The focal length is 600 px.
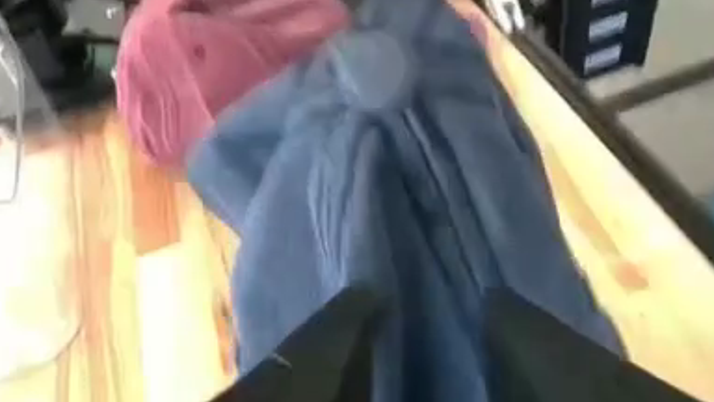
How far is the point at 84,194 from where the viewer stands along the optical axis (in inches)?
18.10

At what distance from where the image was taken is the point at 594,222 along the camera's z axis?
353 mm

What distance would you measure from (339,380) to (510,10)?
0.478 metres

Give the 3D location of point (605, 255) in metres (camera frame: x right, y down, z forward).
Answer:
(0.142, 0.031, 0.337)

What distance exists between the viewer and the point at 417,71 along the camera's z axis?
0.387ft

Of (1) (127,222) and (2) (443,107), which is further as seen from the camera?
(1) (127,222)

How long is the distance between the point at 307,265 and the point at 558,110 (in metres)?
0.345

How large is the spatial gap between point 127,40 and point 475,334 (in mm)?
377

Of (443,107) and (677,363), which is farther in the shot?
(677,363)

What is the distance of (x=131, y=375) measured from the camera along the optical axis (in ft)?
1.143

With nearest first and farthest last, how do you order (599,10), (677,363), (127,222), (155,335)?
(677,363), (155,335), (127,222), (599,10)

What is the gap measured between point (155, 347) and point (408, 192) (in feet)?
0.954

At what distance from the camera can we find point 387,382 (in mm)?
103

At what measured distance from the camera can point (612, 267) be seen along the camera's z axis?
331 mm

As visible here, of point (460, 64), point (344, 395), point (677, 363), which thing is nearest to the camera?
point (344, 395)

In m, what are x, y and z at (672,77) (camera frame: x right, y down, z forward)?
(0.843, -0.331, 1.567)

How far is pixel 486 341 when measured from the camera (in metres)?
0.102

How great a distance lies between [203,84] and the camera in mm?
391

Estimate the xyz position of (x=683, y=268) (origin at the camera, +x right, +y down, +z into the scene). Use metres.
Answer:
(0.180, 0.037, 0.321)

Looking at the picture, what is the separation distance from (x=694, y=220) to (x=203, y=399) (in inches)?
11.65

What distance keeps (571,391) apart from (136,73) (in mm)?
388

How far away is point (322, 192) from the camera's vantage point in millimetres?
118
